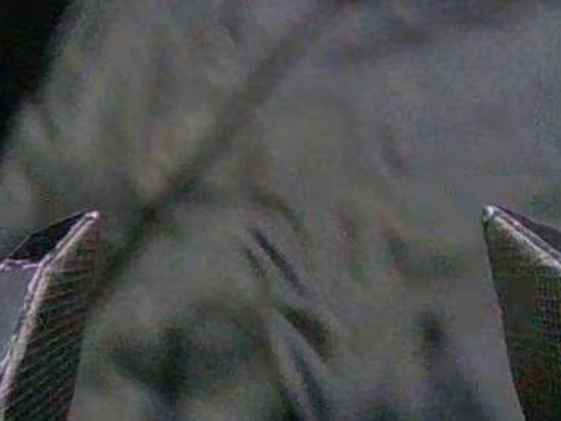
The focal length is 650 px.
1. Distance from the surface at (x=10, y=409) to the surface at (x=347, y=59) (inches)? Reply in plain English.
About 7.1 inches.
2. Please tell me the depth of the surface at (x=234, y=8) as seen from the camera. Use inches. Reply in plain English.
9.3 inches, roughly.
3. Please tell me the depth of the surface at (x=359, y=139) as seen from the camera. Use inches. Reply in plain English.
That's 8.3 inches.
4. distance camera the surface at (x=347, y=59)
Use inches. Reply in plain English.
Around 8.9 inches.
